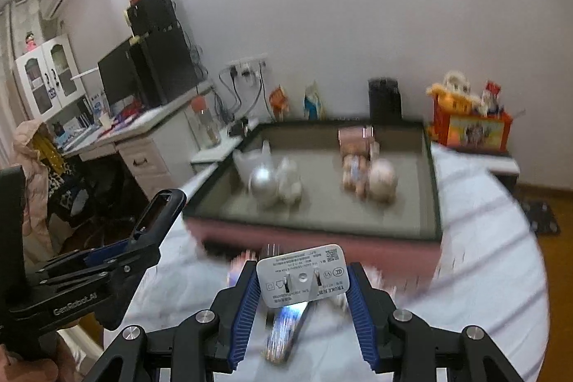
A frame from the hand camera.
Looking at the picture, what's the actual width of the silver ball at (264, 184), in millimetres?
38 millimetres

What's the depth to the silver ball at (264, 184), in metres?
0.309 metres

